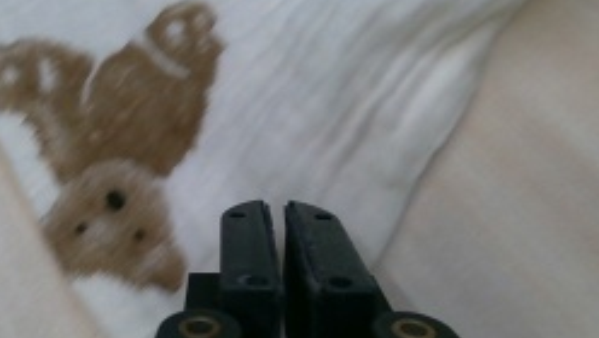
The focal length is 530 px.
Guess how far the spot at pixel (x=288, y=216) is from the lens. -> Around 9.6 cm.
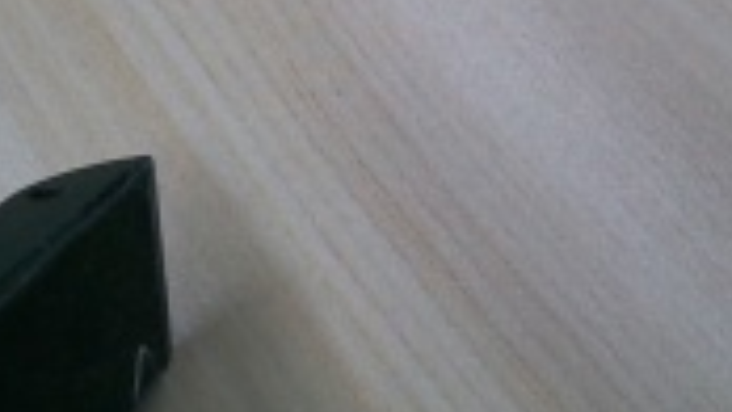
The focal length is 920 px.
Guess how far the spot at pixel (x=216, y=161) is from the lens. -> Around 11.3 cm.
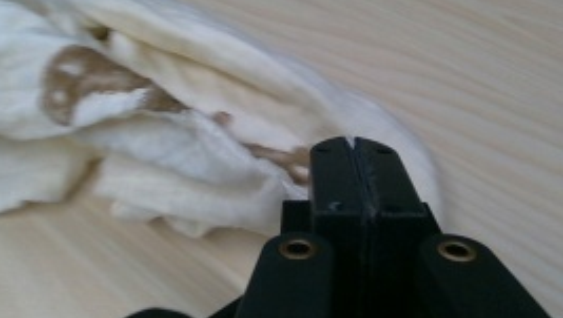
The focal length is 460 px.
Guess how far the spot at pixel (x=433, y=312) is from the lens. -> Around 6.3 cm.
